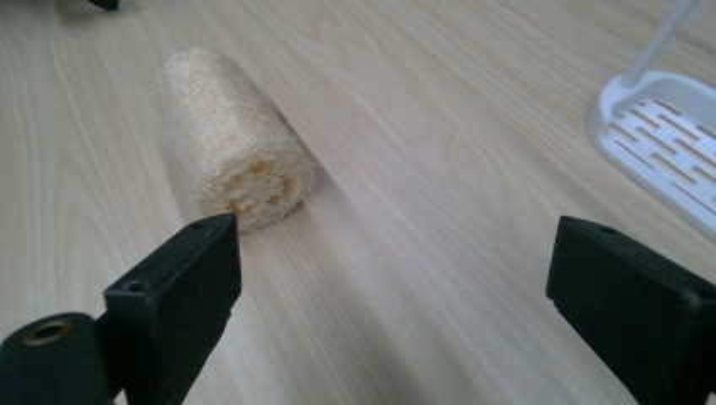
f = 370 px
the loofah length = 8.7 cm
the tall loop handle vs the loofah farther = the tall loop handle
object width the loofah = 4.4 cm
